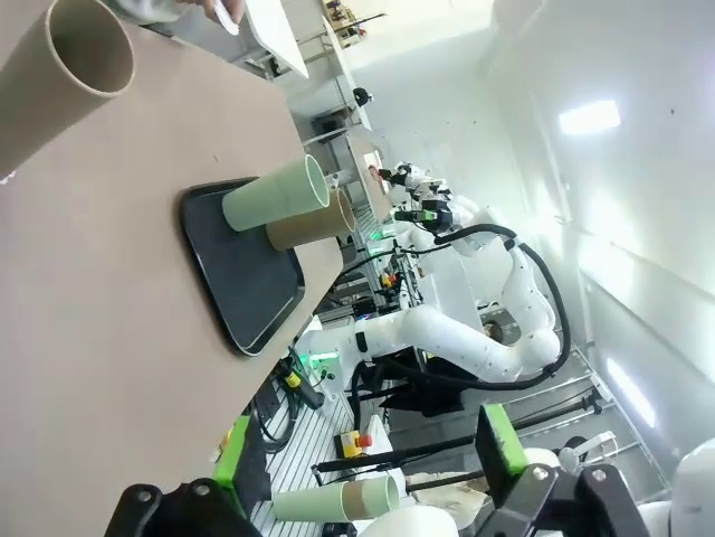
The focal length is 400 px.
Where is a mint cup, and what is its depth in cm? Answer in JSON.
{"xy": [292, 190], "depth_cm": 58.2}
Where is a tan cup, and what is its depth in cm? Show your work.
Location: (326, 223)
Edge pixels: (267, 231), (349, 209)
Apparent span = sqrt((349 - 267)**2 + (231 - 209)**2) = 85 px
Actual span ~ 16.5 cm
Depth = focal length * actual span / apparent span = 400 * 16.5 / 85 = 77.6 cm
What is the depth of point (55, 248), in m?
0.30
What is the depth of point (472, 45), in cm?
378.1
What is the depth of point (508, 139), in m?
4.80
